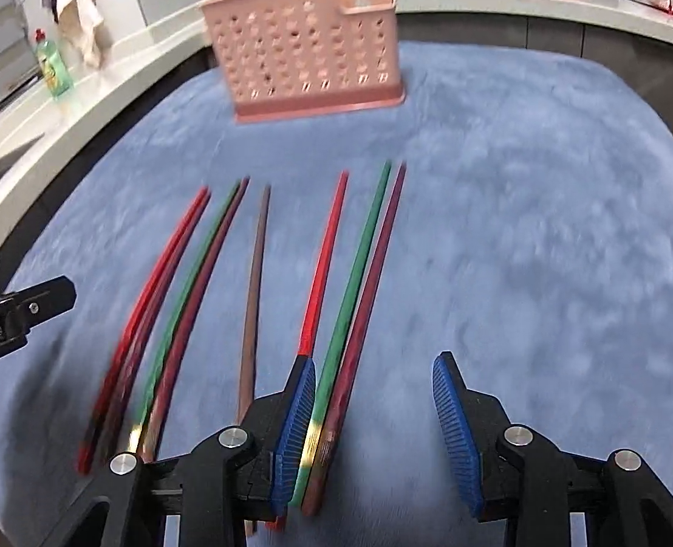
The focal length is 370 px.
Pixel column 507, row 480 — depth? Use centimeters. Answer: 6.4
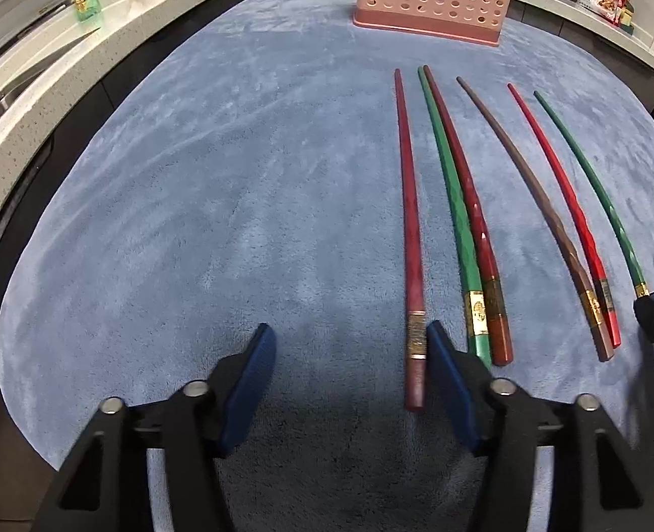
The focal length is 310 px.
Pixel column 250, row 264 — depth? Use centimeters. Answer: 13.8
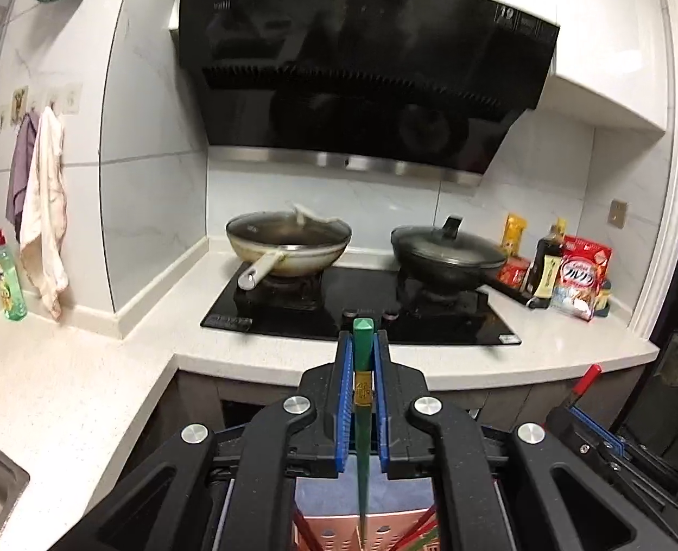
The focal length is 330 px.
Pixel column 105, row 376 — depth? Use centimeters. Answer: 48.3
